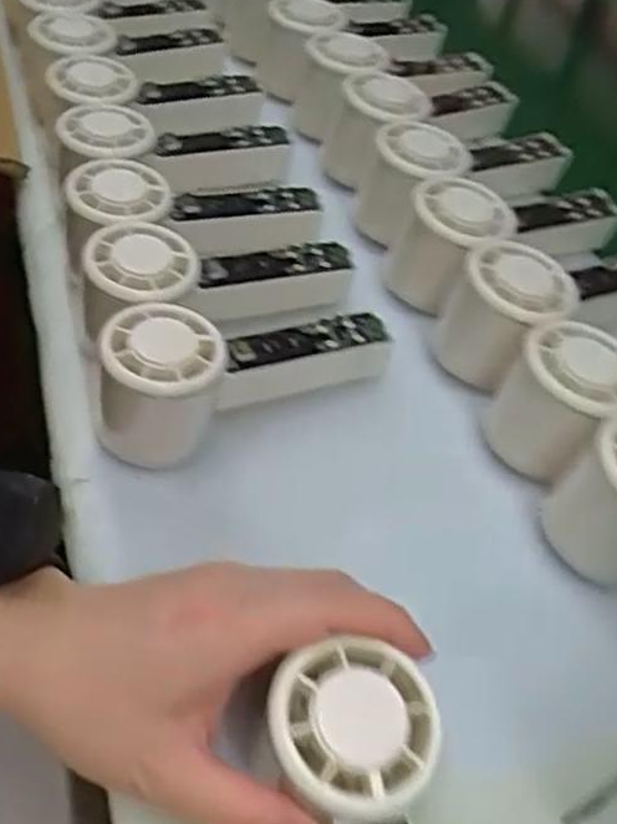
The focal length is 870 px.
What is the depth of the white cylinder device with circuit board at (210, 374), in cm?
42.6
